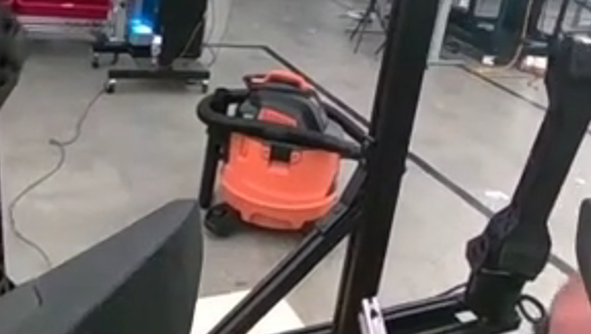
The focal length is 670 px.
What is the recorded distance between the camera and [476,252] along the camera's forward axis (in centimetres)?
90.1

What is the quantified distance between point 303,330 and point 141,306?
2.485 feet

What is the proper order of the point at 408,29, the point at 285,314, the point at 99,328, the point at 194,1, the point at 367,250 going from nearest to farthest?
the point at 99,328, the point at 408,29, the point at 367,250, the point at 285,314, the point at 194,1

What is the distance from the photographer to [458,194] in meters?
3.469

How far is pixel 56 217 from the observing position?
8.919 feet

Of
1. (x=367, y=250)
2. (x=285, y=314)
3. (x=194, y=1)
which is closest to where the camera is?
(x=367, y=250)

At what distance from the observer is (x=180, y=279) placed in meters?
0.097

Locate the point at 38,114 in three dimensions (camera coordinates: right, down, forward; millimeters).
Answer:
(-1361, -285, 3610)

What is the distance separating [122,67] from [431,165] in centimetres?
206.3

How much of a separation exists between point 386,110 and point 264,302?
226 mm

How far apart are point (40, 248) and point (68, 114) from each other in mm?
1335

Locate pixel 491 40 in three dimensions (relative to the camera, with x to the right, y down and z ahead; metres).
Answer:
(1.684, -1.088, 5.572)

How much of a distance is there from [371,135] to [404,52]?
0.298ft

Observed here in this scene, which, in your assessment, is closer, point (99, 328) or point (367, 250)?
point (99, 328)

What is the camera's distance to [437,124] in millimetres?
4454

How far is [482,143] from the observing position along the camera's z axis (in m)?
4.257

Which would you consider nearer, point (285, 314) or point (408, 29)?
point (408, 29)

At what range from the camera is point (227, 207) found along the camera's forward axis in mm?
2751

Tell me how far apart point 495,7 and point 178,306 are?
586.3 centimetres

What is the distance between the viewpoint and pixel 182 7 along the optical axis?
13.920 ft

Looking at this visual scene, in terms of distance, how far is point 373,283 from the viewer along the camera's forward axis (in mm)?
737

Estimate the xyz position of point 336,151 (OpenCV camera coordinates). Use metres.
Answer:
(0.162, -0.062, 2.557)

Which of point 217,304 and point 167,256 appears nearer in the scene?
point 167,256
